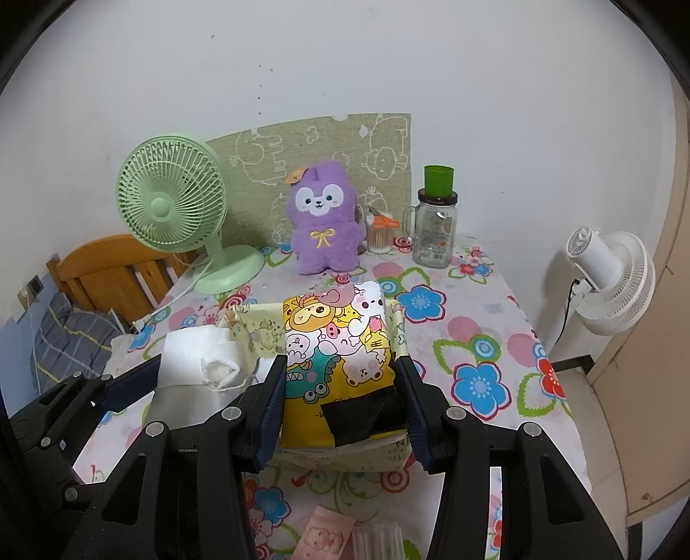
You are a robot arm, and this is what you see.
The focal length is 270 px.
The purple plush bunny has a width of 5 in.
The purple plush bunny and the cartoon packet at (x=341, y=397) differ in depth, and the closer of them is the cartoon packet.
